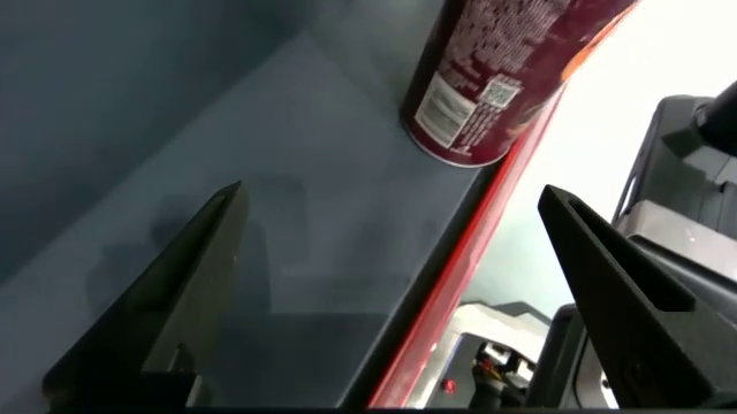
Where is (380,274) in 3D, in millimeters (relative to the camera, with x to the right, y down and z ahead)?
(6, 27, 176)

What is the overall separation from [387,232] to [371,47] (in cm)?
12.2

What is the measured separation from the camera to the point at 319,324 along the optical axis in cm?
16.3

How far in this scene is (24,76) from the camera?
0.192 m

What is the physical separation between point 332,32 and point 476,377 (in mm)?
905

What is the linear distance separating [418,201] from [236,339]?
106mm

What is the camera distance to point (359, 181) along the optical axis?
0.638ft

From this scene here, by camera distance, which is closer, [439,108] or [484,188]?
[439,108]

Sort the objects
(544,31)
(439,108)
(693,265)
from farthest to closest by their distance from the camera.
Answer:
(693,265)
(439,108)
(544,31)

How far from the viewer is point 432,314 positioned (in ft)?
0.590

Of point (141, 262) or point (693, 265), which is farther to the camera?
point (693, 265)

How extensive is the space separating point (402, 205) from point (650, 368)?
0.126 m

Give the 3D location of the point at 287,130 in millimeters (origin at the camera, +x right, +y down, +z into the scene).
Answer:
(-43, -45, 201)

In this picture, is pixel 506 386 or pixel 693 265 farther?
pixel 506 386

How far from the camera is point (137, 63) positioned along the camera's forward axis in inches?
8.07

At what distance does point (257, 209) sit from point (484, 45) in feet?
0.395

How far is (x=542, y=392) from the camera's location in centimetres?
39.5

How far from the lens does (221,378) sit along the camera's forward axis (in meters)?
0.151

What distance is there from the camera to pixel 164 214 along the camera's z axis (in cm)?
17.3

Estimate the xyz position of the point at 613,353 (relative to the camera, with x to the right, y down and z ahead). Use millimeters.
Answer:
(59, 33, 91)

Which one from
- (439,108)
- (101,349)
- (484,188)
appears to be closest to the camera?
(101,349)

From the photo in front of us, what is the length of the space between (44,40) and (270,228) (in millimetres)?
164

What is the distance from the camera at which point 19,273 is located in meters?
0.155
